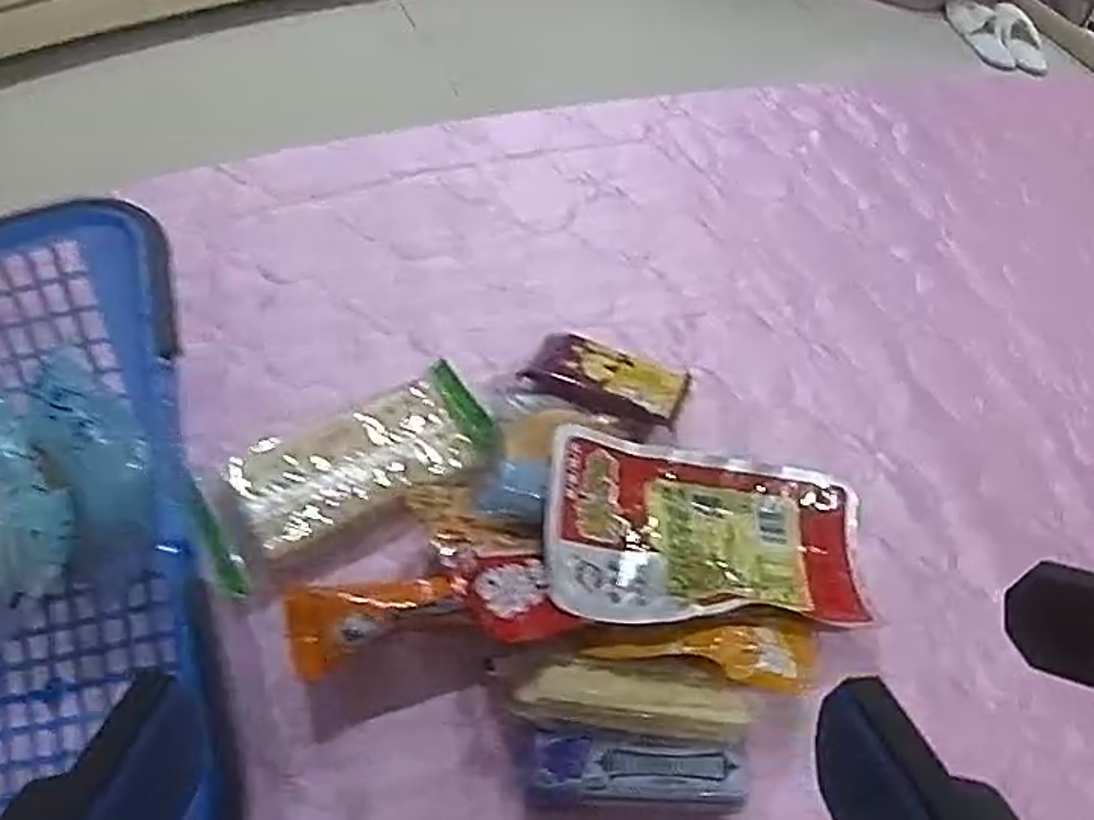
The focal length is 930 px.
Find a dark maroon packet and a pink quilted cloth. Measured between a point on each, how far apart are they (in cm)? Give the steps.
Dark maroon packet: at (604, 375), depth ~ 41.1 cm
Pink quilted cloth: at (793, 262), depth ~ 49.1 cm
Gap in the image plane ~ 13.5 cm
Depth gap = 49.1 - 41.1 = 8.0 cm
Straight-line distance = sqrt(gap in the image plane**2 + depth gap**2) = sqrt(13.5**2 + 8.0**2) = 15.7 cm
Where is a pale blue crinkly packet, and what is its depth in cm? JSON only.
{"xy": [37, 489], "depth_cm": 32.2}
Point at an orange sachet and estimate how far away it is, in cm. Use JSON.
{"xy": [369, 621], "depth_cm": 31.9}
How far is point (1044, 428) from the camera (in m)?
0.423
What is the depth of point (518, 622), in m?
0.313
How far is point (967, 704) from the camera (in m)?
0.329
